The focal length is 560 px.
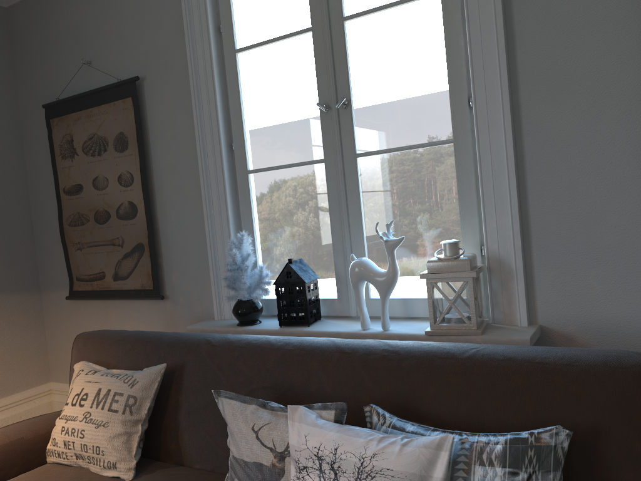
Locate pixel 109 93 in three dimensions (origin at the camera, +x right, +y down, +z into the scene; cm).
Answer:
(-110, -75, 289)

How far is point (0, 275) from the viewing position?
322cm

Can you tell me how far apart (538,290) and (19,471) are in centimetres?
195

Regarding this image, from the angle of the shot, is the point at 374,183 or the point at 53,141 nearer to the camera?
the point at 374,183

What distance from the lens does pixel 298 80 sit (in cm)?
241

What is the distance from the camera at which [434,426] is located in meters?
1.49

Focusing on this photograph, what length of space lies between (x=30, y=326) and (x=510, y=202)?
2885 mm

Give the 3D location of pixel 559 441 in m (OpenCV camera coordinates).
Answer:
(0.54, 0.46, 1.25)

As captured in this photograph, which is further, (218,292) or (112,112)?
(112,112)

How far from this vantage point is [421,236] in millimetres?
2185

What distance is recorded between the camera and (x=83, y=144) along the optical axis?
3037 mm

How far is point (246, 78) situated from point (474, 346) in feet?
5.35

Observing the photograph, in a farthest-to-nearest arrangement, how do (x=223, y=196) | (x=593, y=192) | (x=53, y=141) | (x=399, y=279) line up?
(x=53, y=141), (x=223, y=196), (x=399, y=279), (x=593, y=192)

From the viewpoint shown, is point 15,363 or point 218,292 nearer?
point 218,292

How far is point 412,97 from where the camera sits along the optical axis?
7.07ft

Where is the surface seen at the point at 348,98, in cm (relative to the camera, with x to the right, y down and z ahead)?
(12, -57, 229)

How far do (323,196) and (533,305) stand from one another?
951 mm

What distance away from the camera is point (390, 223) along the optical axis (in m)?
2.09

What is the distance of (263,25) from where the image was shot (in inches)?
97.5

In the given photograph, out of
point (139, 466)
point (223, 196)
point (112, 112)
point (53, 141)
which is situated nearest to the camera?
point (139, 466)

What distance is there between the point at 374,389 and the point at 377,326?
1.90 ft

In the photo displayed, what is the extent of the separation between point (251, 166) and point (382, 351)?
126 cm

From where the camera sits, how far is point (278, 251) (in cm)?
254
